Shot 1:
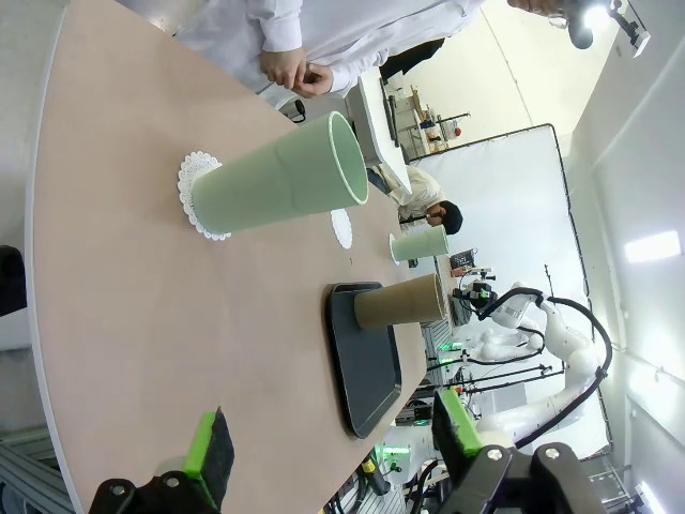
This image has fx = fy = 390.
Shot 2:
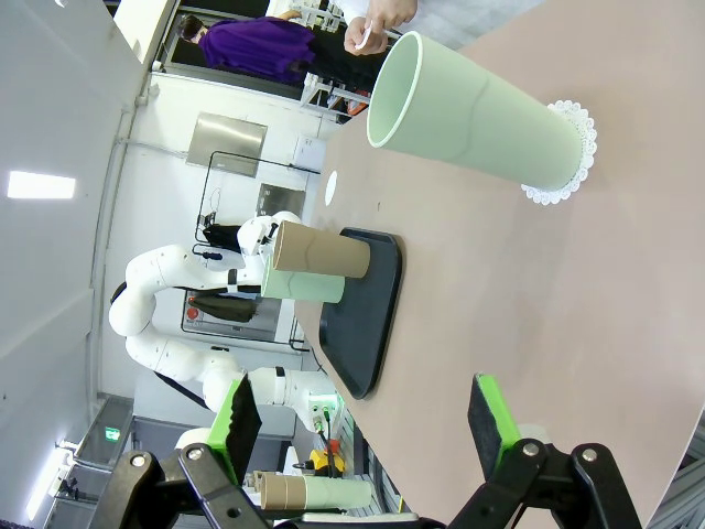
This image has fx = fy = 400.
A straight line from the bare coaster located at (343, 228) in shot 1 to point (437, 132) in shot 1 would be 415.4cm long.
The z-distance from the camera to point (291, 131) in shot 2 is 437.1cm.
